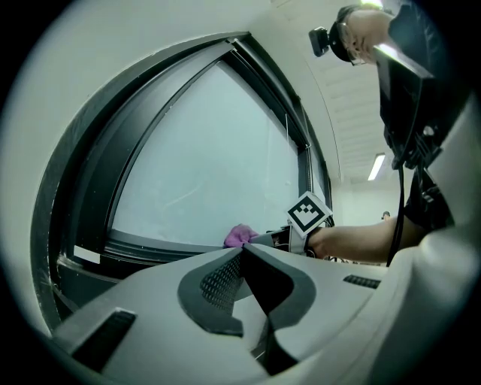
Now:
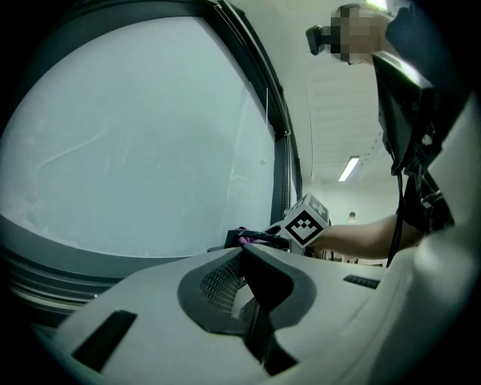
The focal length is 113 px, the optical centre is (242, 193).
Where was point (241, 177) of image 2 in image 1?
[272, 194]
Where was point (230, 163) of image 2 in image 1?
[264, 186]
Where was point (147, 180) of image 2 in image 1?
[224, 206]
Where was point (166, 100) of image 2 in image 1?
[225, 156]
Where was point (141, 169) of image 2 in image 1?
[221, 200]
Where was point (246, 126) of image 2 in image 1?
[272, 153]
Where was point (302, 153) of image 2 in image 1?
[327, 155]
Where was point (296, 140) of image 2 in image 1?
[320, 144]
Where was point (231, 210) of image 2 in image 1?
[266, 218]
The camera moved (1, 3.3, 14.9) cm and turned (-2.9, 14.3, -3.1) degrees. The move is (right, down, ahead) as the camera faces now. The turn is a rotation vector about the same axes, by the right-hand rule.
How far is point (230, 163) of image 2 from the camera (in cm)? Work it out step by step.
Match in image 1: (264, 186)
Lens distortion: small
Corrected for the turn = (264, 186) rotated by (2.9, -14.3, 3.1) degrees = (236, 181)
Disparity in y = 181 - 163 = 18 px
Pixels from centre = 181 - 193 = -12 px
Depth = (focal length × move down - pixels from centre × move ahead) / disparity = (113 × 3.3 - (-12) × 14.9) / 18 = (372.9 - (-178.8)) / 18 = 551.7 / 18 = 30.7 cm
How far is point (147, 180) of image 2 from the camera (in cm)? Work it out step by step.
Match in image 1: (224, 206)
Lens distortion: too large to triangulate
Depth by eye ≈ 13.0 cm
